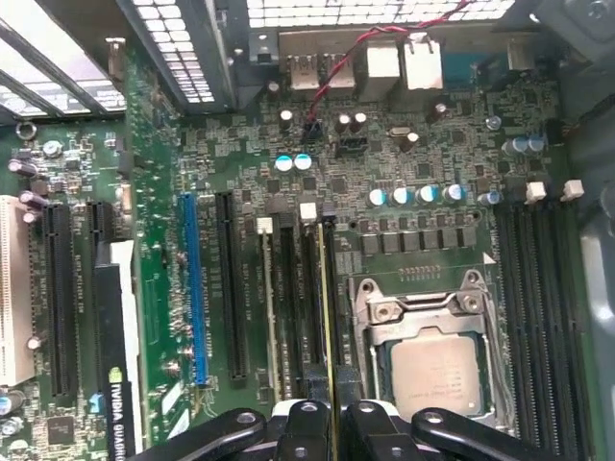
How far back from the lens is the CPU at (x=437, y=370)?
About 0.188 m.
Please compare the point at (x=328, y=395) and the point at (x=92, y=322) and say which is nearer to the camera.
The point at (x=328, y=395) is the nearer one.
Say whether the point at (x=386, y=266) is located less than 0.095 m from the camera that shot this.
No
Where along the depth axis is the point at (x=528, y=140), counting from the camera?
About 0.199 m from the camera.
